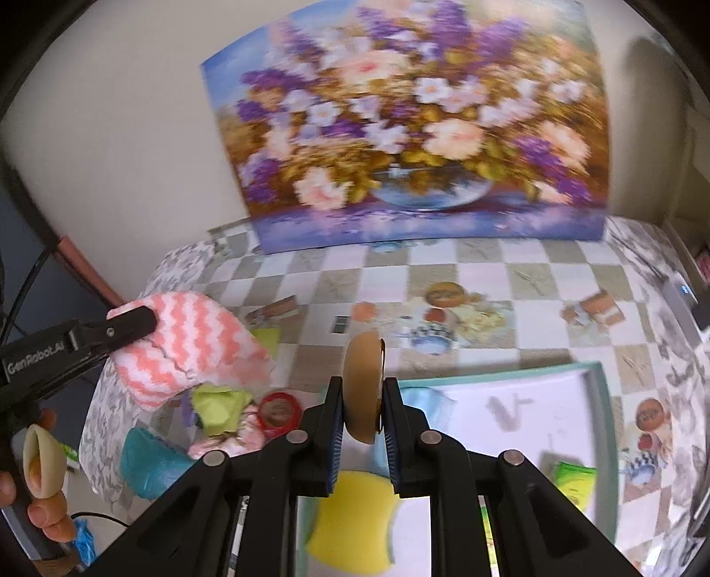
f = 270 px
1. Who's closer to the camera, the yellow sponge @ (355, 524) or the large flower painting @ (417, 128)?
yellow sponge
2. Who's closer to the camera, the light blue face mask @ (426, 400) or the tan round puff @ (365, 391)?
tan round puff
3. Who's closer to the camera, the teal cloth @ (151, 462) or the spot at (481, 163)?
teal cloth @ (151, 462)
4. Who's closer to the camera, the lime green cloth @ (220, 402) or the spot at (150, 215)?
lime green cloth @ (220, 402)
